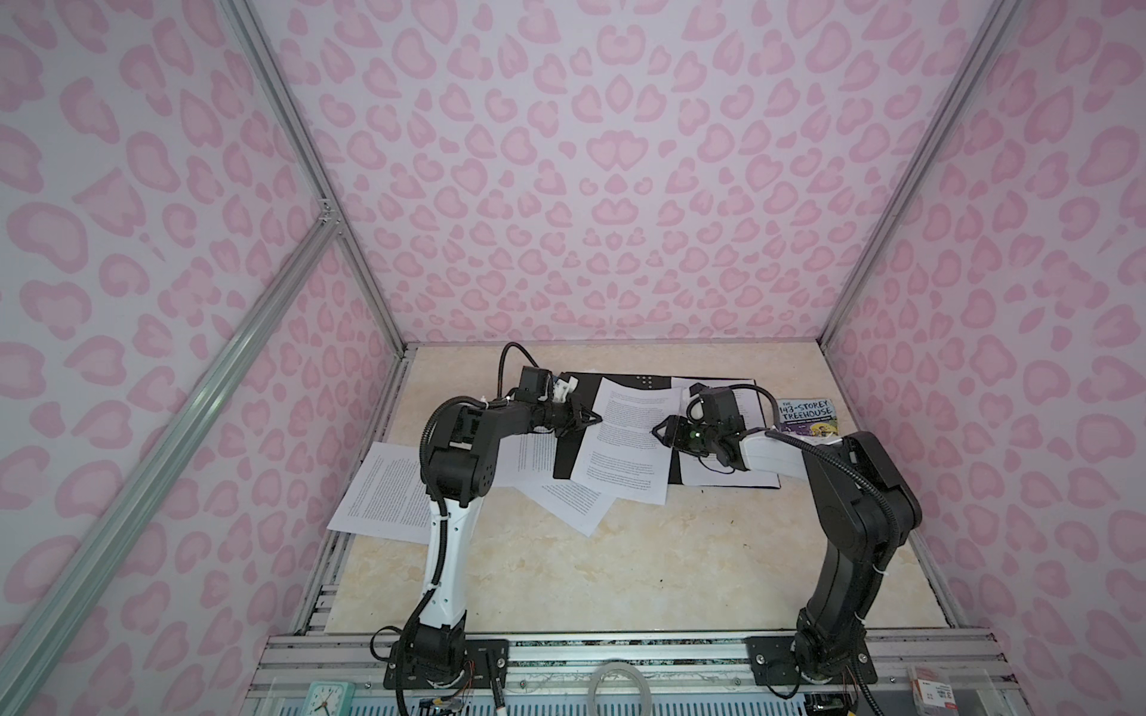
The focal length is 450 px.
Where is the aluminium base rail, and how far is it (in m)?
(717, 669), 0.748 m
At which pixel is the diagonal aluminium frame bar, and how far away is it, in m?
(326, 225), 0.909 m
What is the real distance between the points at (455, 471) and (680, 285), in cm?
75.9
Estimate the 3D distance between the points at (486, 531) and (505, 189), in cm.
71.3
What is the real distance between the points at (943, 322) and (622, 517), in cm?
74.4
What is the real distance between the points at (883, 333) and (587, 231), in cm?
73.3
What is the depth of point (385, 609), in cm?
81.2
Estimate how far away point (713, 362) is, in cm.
120.1
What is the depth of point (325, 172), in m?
0.895
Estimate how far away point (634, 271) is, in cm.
109.8
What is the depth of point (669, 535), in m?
0.894
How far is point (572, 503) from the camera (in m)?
0.940
